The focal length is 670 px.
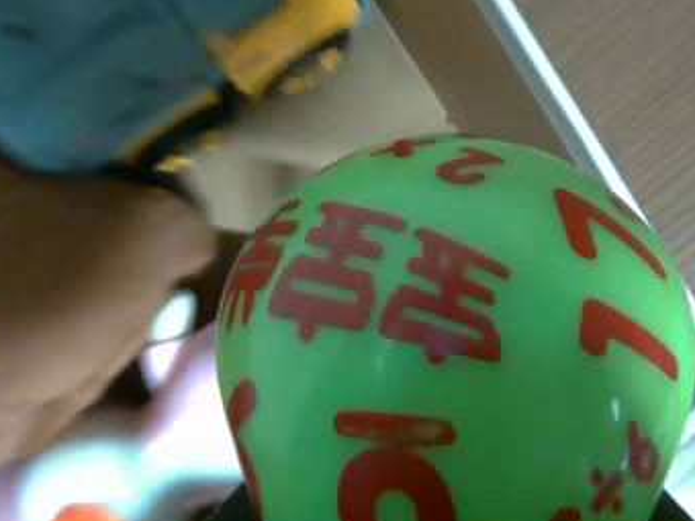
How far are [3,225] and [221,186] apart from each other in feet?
0.238

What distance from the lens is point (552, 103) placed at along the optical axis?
0.128 m

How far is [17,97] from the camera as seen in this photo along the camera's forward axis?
0.507 ft

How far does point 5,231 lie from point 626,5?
20.3 centimetres

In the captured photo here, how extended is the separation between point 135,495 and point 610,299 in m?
0.154

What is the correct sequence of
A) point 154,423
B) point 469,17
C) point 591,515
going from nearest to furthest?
point 591,515
point 469,17
point 154,423

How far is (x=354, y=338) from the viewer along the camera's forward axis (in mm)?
62

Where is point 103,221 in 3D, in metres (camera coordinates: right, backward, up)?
(-0.059, -0.172, 0.010)

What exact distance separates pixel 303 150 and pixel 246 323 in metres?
0.156

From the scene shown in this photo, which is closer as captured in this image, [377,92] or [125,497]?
[125,497]

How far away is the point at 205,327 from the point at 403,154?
0.420ft

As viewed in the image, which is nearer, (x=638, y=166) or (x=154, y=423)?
(x=154, y=423)

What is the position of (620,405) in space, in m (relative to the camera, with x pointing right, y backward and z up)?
(0.026, -0.060, -0.014)

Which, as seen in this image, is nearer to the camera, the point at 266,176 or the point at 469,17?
the point at 469,17

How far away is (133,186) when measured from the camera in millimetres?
180

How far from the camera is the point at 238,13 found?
0.508 feet

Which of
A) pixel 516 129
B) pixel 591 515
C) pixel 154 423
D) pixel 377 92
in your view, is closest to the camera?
pixel 591 515

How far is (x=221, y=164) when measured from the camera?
0.220 m

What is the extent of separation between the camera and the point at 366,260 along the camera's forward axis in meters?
0.064

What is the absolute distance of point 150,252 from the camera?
0.578ft

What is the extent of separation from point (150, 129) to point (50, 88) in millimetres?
24

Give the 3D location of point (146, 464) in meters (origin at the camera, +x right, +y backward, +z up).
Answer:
(-0.051, -0.184, -0.053)

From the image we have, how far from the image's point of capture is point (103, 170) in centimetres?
17.5
